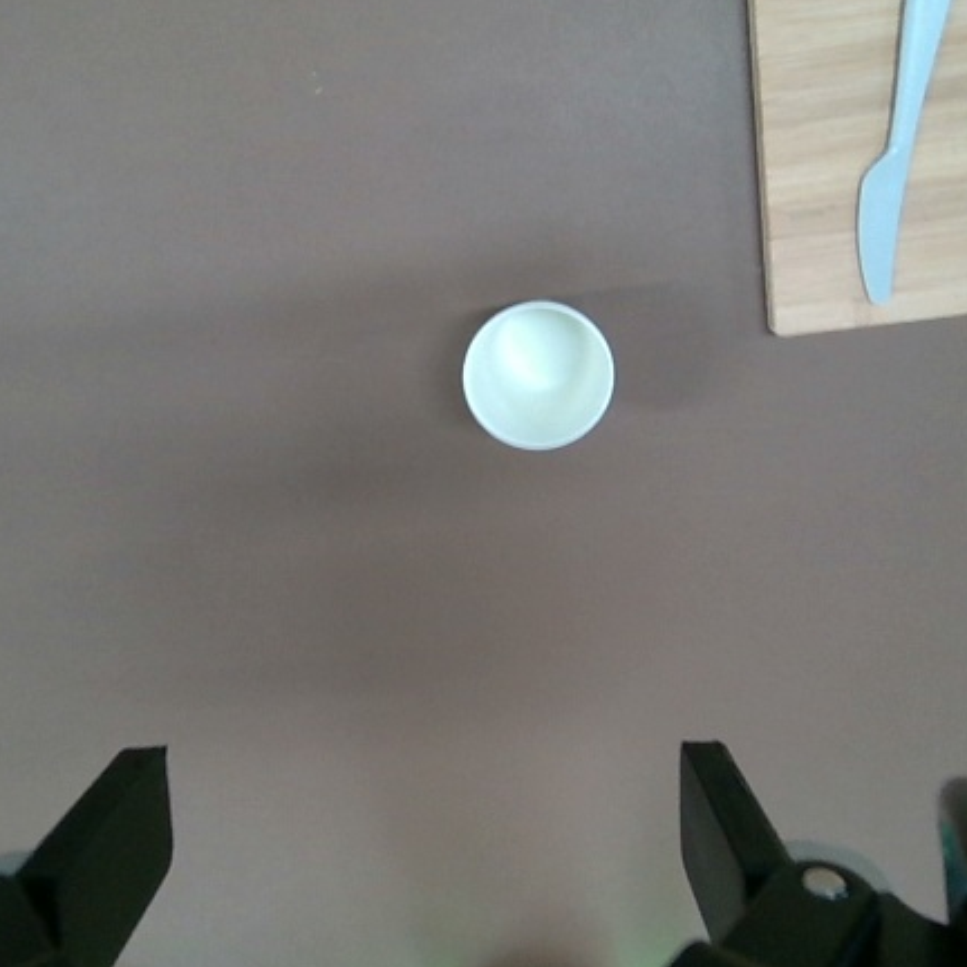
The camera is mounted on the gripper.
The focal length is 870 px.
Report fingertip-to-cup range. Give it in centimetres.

~32.3 centimeters.

